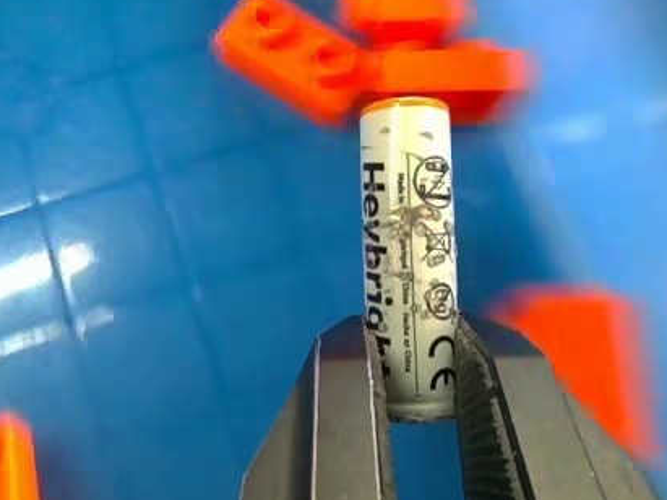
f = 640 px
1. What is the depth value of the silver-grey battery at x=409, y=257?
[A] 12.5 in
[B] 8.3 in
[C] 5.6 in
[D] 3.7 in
D
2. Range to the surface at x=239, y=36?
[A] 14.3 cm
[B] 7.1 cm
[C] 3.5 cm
A
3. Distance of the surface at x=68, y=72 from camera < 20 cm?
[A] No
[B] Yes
B
